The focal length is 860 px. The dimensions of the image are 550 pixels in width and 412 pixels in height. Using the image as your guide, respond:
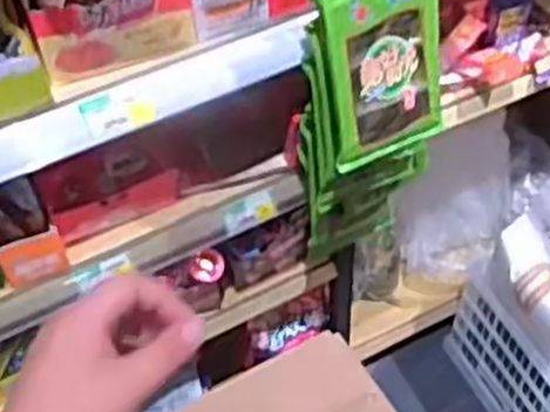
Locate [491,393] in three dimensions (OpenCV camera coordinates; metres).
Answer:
(0.463, 0.400, 1.770)

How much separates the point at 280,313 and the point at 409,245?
336 millimetres

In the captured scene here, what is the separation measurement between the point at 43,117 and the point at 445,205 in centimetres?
97.1

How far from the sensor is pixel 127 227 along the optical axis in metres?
1.130

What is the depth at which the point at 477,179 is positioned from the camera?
1.721 meters

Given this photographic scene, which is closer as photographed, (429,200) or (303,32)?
(303,32)

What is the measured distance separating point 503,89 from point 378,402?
56.2 cm

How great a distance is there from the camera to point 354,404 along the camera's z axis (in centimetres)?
146.1

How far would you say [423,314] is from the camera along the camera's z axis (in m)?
1.815

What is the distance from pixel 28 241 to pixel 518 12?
0.757 m

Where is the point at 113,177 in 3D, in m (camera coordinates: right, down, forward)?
(-0.201, -0.033, 1.132)

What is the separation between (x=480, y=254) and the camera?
5.731 feet

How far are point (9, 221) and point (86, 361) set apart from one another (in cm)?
56.8

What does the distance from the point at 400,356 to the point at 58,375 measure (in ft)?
4.871

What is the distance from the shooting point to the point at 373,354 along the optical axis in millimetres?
1857

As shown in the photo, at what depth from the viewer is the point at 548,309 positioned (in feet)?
4.741

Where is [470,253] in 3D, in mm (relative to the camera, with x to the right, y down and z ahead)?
(404, 96, 1742)

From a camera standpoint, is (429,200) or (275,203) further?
(429,200)

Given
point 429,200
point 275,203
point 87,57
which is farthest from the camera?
point 429,200

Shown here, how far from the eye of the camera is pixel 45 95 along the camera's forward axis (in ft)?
2.952

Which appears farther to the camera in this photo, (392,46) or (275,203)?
(275,203)

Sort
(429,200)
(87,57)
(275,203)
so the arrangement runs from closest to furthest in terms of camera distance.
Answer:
(87,57)
(275,203)
(429,200)

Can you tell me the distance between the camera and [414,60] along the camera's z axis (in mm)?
947
